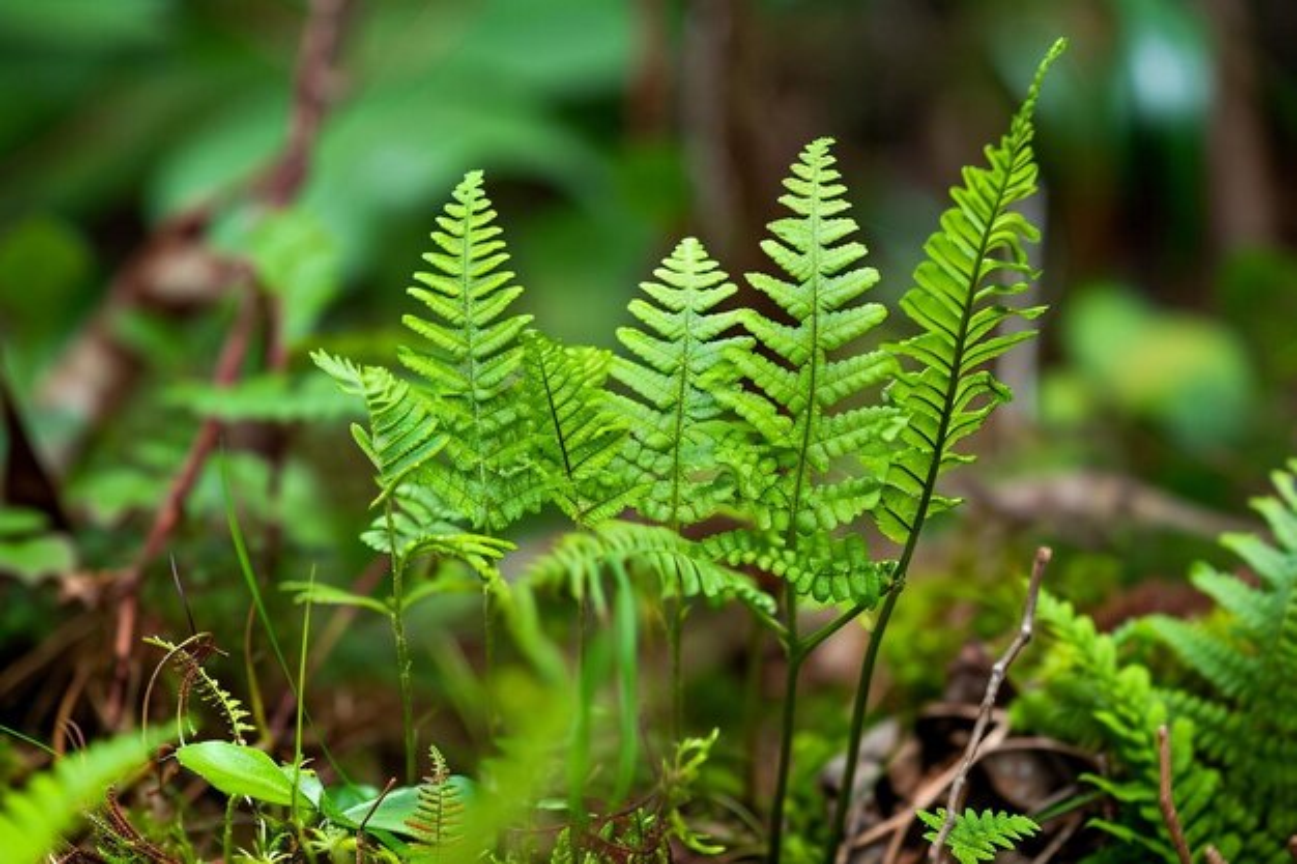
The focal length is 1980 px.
Measure longest side of the fern stem at (402, 649). Round it.
Answer: approximately 9 cm
Figure out the length of the fern leaflet at (962, 322). Round it.
Answer: approximately 16 cm
I need the width of the brown branch at (175, 508). Round it.
Answer: approximately 1 cm
